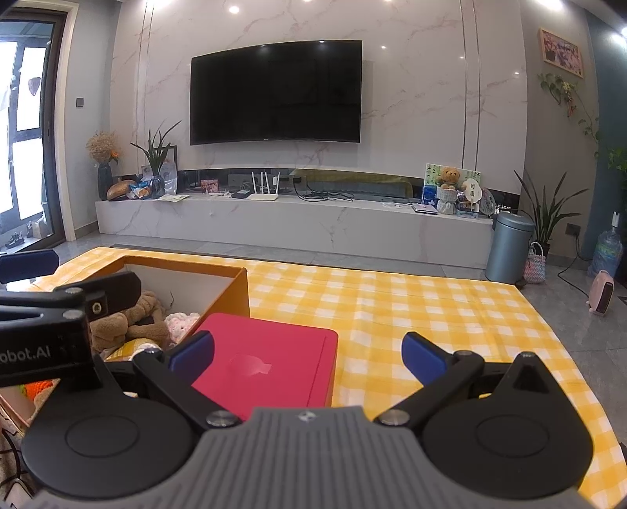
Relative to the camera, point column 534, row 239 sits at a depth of 4.8 feet.
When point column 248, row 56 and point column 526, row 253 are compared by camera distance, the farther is point column 248, row 56.
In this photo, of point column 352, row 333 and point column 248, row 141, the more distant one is point column 248, row 141.
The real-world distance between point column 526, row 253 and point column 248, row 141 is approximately 6.1 feet.
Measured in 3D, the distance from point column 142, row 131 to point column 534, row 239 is 9.8 feet.
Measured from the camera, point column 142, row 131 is 6.3 feet away.
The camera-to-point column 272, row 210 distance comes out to 5.6 feet.
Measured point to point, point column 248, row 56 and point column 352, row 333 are 6.0 feet apart.
